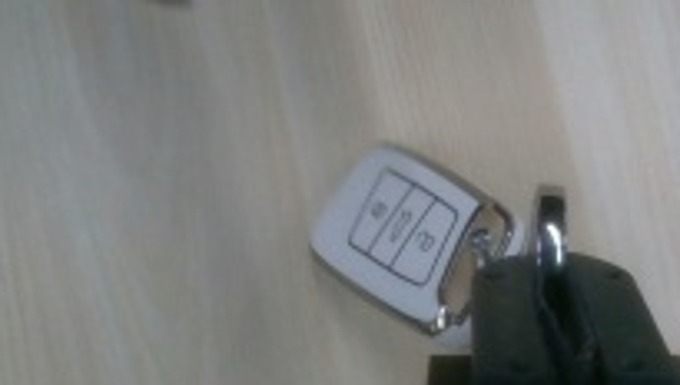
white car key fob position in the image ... (393, 227)
